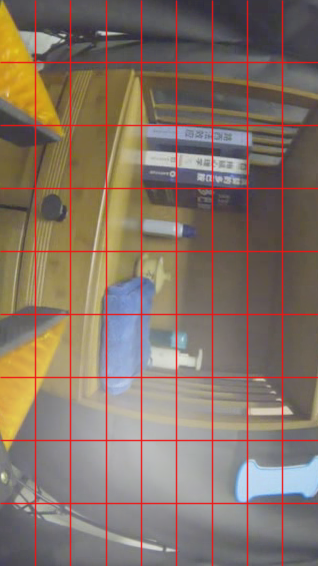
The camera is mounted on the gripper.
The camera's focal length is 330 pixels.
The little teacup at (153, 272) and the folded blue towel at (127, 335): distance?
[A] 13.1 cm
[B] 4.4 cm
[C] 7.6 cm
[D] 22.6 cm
D
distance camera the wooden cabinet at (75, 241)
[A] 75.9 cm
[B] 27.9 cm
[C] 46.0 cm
C
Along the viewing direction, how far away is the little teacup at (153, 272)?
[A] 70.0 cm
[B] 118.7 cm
A
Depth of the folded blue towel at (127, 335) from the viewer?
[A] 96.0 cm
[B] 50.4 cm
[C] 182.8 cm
B
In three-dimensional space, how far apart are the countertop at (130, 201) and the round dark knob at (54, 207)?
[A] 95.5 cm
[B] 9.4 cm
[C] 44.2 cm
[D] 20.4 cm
D
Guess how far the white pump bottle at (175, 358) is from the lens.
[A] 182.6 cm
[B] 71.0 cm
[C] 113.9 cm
B
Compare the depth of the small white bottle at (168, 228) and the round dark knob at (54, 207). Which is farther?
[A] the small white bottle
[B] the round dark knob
A
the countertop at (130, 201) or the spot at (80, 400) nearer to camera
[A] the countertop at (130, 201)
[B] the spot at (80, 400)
B
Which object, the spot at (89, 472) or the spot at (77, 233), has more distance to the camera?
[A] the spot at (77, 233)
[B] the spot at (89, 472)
B
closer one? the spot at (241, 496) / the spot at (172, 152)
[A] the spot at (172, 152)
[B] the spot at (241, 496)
A
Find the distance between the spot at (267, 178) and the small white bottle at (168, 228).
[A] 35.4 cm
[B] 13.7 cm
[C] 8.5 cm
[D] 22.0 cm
A
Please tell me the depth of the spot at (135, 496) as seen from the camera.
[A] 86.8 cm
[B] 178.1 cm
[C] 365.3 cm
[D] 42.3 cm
A
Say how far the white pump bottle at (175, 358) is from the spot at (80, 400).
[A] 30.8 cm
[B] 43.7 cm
A
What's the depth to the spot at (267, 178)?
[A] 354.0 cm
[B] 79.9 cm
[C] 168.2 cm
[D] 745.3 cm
B
